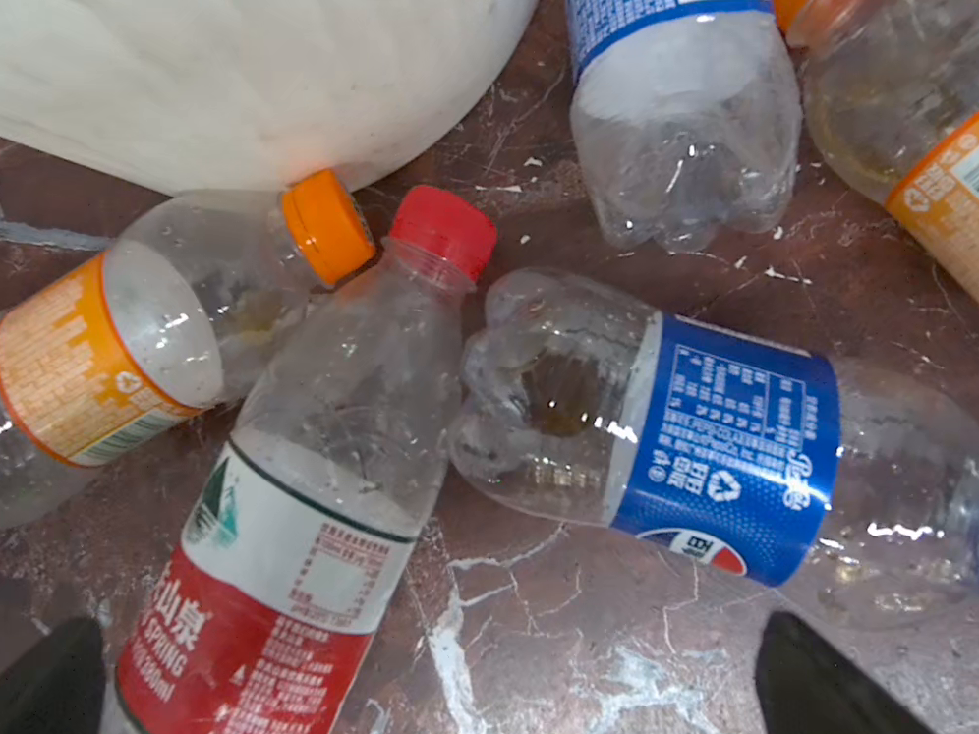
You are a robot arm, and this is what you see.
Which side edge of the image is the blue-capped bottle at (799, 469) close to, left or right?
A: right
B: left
A: right
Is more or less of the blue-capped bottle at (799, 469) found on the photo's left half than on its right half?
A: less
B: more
A: less
